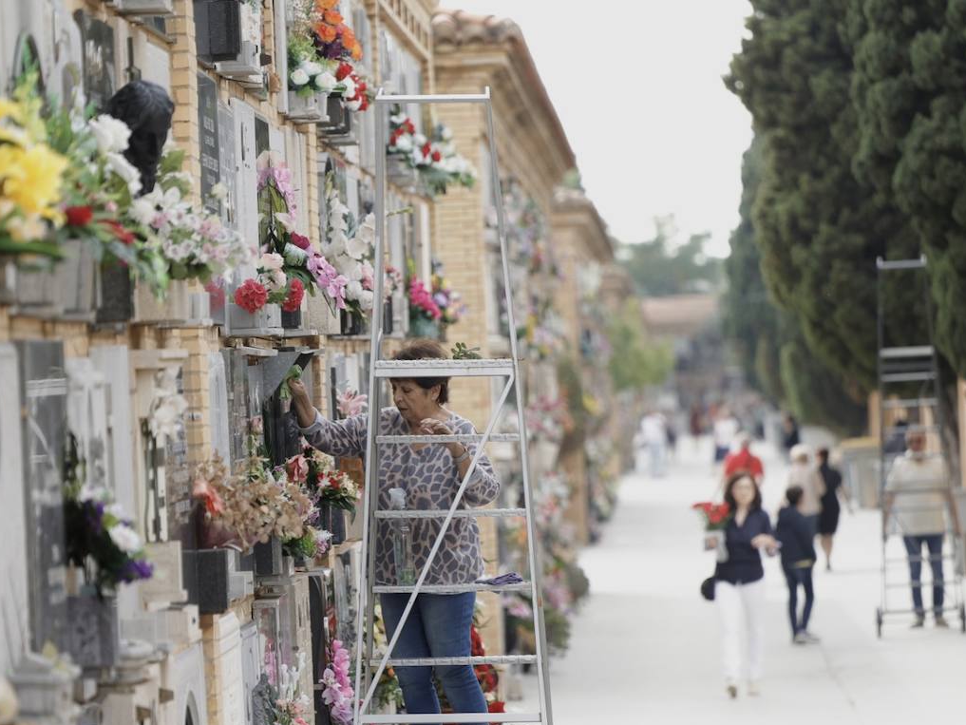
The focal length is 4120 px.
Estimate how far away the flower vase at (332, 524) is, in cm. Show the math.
Endpoints: (334, 505), (335, 545)
True size ≈ 19.0 cm
Size in the image = sqrt((335 - 334)^2 + (545 - 505)^2) = 40 px
Distance from the camera = focal length * true size / size in the image = 4120 * 19.0 / 40 = 1957.0 cm
